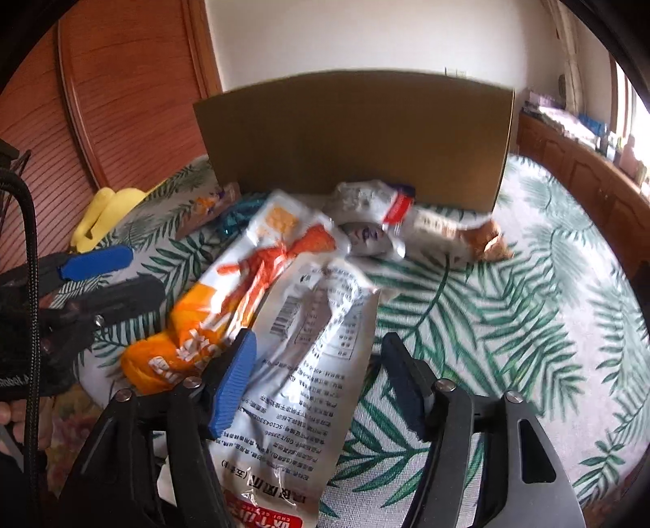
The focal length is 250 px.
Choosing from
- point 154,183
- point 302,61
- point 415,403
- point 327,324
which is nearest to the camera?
point 415,403

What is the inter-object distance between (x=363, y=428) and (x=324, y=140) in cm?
20.8

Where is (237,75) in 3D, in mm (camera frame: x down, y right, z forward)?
(-1631, -681, 1559)

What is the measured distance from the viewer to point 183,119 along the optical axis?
0.85 meters

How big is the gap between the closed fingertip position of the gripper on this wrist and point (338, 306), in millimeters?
22

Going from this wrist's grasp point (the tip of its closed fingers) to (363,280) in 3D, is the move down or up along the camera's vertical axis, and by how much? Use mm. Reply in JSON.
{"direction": "up", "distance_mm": 30}

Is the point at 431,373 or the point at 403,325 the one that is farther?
the point at 403,325

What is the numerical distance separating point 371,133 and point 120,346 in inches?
10.10

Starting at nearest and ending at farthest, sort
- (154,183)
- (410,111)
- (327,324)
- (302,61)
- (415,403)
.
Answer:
(415,403) → (327,324) → (410,111) → (154,183) → (302,61)

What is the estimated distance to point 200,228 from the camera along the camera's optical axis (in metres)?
0.23

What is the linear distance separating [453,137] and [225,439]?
23.9 centimetres

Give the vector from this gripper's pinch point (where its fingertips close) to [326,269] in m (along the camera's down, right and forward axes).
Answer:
(-0.036, 0.004, 0.016)

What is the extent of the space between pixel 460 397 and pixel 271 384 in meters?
0.07

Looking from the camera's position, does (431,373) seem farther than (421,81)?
No

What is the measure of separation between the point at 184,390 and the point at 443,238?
167mm

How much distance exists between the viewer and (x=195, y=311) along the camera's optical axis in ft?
0.41

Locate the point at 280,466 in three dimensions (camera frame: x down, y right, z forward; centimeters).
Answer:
(8.1, -1.6, 7.9)

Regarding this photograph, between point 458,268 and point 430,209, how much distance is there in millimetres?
75

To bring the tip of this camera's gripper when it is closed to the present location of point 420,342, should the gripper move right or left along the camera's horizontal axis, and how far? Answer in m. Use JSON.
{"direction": "right", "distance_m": 0.053}

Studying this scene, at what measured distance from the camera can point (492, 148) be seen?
14.7 centimetres

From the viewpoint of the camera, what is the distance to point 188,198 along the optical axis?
296 millimetres

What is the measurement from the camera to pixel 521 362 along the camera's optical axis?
9.7cm

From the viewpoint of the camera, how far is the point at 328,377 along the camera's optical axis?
0.10m

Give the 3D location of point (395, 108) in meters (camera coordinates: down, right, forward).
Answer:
(-0.122, 0.059, 0.155)

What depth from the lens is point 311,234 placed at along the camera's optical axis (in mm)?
167

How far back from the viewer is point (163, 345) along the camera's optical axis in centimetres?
11.3

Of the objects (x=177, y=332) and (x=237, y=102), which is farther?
(x=237, y=102)
